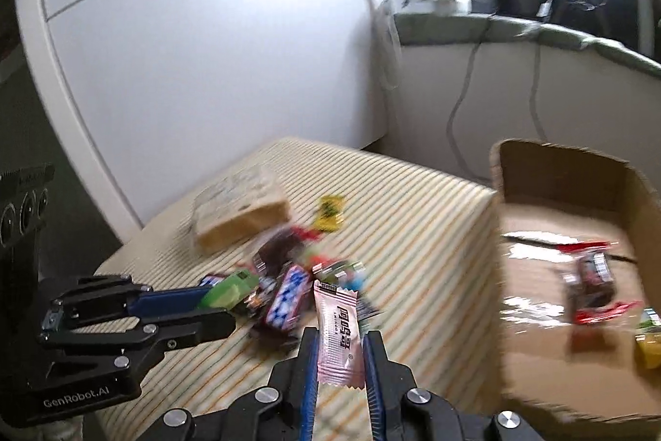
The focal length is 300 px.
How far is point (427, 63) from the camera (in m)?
0.510
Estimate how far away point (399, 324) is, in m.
0.208
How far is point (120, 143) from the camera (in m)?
0.326
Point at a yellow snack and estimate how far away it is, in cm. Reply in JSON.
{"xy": [329, 218], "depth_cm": 29.9}
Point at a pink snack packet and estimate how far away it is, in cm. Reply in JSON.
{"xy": [340, 353], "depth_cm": 11.3}
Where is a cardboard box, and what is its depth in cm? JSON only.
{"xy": [572, 380], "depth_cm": 13.7}
